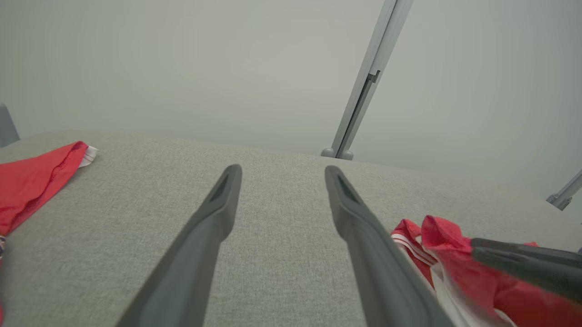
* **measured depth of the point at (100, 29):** 51cm
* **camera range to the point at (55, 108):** 60cm
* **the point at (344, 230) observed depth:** 8cm
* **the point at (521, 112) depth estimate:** 72cm
